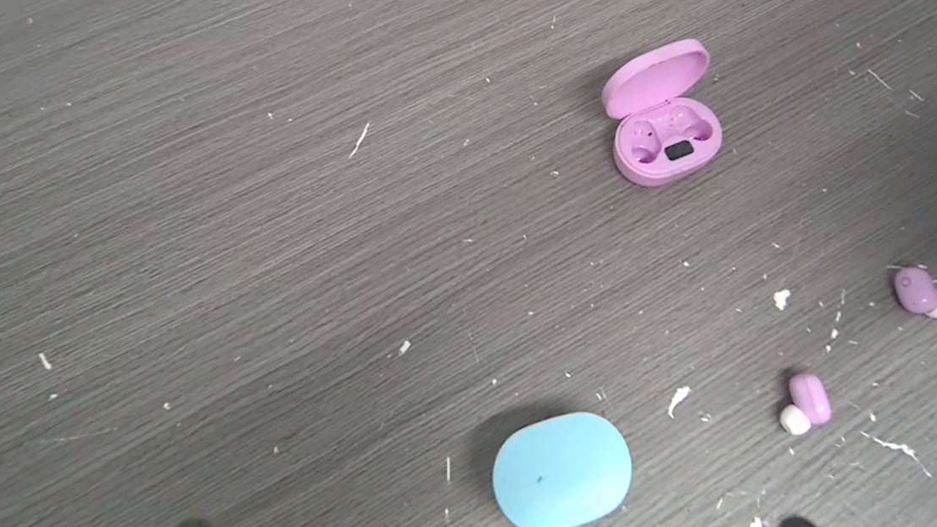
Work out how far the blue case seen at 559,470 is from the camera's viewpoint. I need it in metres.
About 0.234 metres
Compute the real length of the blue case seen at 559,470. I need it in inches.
About 2.3 inches
